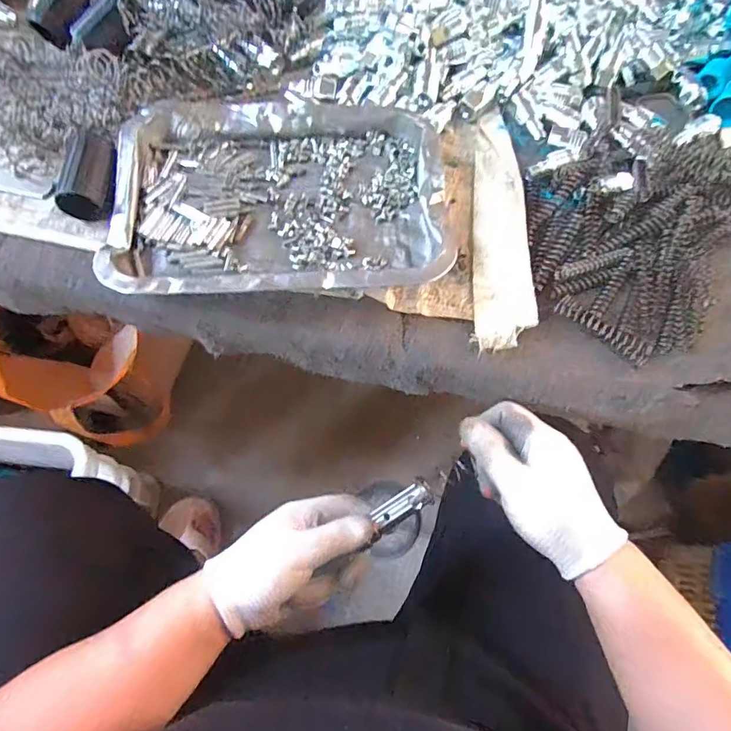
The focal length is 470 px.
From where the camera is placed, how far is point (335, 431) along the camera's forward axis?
0.95m

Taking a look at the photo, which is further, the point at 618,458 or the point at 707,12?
the point at 618,458

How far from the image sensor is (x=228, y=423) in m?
0.93

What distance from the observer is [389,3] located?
452 millimetres

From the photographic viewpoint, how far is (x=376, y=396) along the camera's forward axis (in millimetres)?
940

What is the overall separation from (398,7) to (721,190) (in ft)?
1.11

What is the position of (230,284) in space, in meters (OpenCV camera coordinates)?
(-0.094, -0.056, 0.325)

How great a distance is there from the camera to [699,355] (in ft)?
1.14

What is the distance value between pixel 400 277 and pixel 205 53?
28.9 centimetres

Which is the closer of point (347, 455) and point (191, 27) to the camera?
point (191, 27)

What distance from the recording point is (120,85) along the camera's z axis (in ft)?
1.29

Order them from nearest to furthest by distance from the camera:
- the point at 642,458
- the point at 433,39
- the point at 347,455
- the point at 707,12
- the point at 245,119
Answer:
the point at 245,119, the point at 433,39, the point at 707,12, the point at 642,458, the point at 347,455

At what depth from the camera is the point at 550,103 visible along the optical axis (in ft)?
1.44

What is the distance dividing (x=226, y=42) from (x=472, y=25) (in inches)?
9.04

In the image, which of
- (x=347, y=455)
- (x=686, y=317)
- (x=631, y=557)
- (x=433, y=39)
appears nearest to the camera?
(x=631, y=557)

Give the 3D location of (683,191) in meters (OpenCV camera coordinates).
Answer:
(0.264, -0.144, 0.389)

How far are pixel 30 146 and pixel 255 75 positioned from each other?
203 mm

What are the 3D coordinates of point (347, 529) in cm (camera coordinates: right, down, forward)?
(-1.3, 11.8, 33.8)

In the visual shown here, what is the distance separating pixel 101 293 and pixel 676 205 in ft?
1.52

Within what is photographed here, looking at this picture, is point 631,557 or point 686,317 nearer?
point 631,557

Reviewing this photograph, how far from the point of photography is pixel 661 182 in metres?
0.39

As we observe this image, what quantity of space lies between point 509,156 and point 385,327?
0.20 m

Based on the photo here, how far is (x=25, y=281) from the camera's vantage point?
36.3cm
